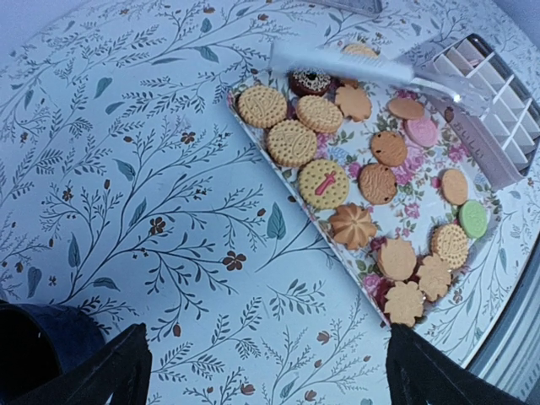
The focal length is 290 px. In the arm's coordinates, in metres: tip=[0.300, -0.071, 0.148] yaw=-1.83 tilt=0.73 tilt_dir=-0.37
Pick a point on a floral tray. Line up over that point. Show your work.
Floral tray: at (418, 208)
Where the gripper would land: (251, 307)
Error right in the image ≈ 0.170 m
Error up in the image ≈ 0.089 m
Image right, in the arm's axes = (cos(yaw), sin(yaw)) = (cos(-1.83), sin(-1.83)) = (-0.256, -0.967)
Image up, in the arm's axes = (-sin(yaw), cos(yaw)) = (0.967, -0.256)
Move = error right × image right + error up × image up = 0.170 × (-0.256, -0.967) + 0.089 × (0.967, -0.256) = (0.043, -0.187) m
New position = tip + move = (0.300, -0.071) + (0.043, -0.187) = (0.343, -0.258) m
Length of the move = √(0.043² + (-0.187)²) = 0.192 m
Already lined up (within 0.02 m)? 0.192 ≥ 0.02, so no
